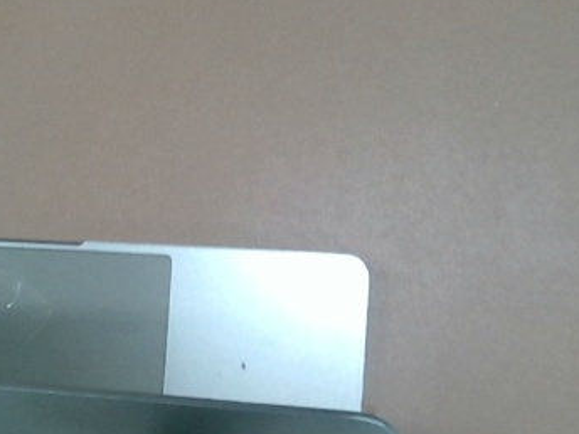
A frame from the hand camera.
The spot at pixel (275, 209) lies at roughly 0.289 metres from the camera.
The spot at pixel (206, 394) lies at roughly 0.266 metres from the camera.
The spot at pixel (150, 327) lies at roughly 0.271 metres from the camera.
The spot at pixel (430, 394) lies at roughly 0.272 metres from the camera.
